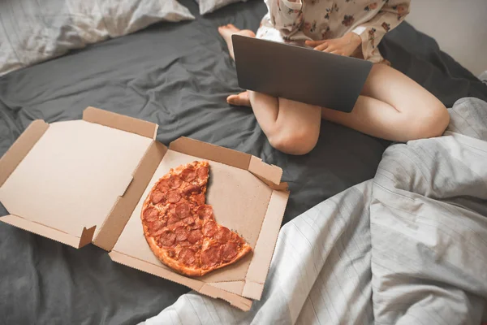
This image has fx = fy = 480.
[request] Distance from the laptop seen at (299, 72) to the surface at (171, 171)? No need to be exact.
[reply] 0.4 meters
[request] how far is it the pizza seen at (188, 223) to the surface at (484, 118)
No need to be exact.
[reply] 0.9 meters
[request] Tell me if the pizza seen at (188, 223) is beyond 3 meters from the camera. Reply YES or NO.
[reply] NO
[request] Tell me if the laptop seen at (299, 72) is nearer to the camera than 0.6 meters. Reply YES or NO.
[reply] NO
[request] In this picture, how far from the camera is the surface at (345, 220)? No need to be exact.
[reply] 1.2 meters
